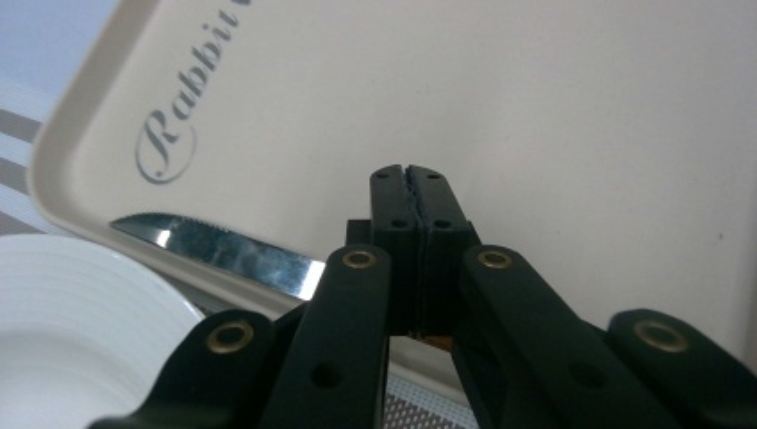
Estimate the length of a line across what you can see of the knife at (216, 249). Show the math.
Actual size ≈ 1.4 cm
Edge pixels: (211, 265), (223, 229)
Apparent size = √((223 − 211)² + (265 − 229)²) = 38 px
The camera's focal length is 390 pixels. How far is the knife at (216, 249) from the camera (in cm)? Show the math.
Depth = focal length × actual size ÷ apparent size = 390 × 1.4 ÷ 38 = 14.4 cm
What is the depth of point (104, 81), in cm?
17.8
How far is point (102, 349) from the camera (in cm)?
11.7
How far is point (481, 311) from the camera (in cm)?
6.8
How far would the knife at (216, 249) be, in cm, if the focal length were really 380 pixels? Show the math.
Depth = focal length × actual size ÷ apparent size = 380 × 1.4 ÷ 38 = 14.0 cm
